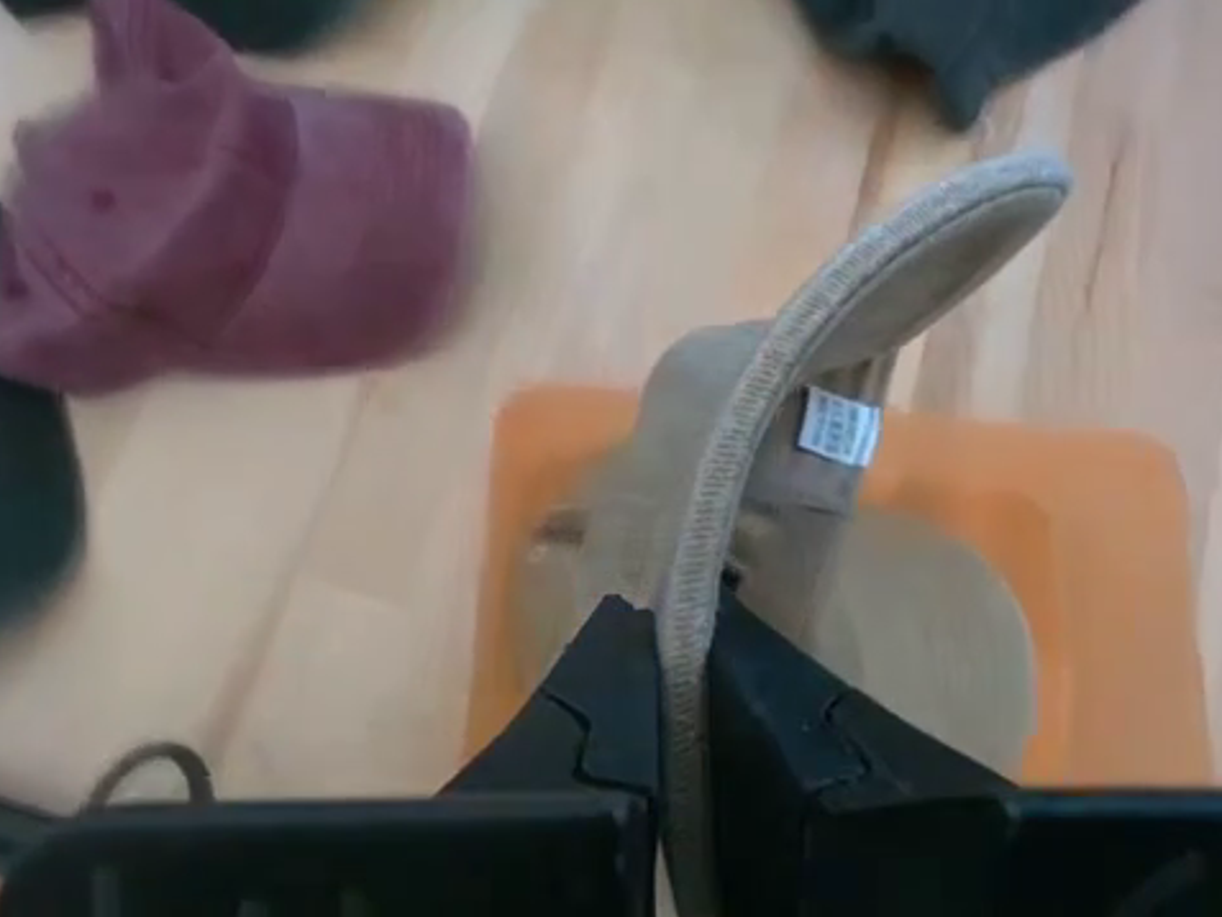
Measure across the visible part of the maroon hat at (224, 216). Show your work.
Physical size ≈ 17.5 cm
Edges: (24, 176), (458, 263)
Size in the image = √((458 - 24)² + (263 - 176)²) = 443 px
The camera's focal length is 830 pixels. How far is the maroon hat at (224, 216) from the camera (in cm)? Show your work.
Depth = focal length × physical size / size in the image = 830 × 17.5 / 443 = 32.8 cm
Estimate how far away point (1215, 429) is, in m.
0.394
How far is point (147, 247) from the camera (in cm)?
31.9
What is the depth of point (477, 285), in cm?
38.8
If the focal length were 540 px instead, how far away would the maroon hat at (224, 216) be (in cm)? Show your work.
Depth = focal length × physical size / size in the image = 540 × 17.5 / 443 = 21.3 cm
